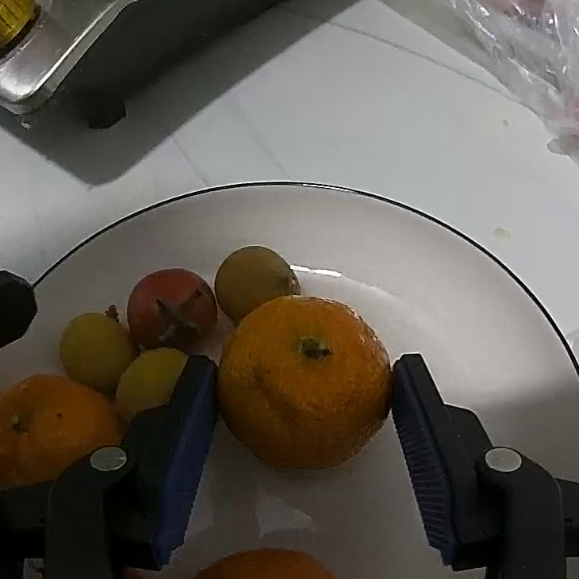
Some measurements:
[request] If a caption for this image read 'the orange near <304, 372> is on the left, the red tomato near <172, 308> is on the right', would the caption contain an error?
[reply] yes
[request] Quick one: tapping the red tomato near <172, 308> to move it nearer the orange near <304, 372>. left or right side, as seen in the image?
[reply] left
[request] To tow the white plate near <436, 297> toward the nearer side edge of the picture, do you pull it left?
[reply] no
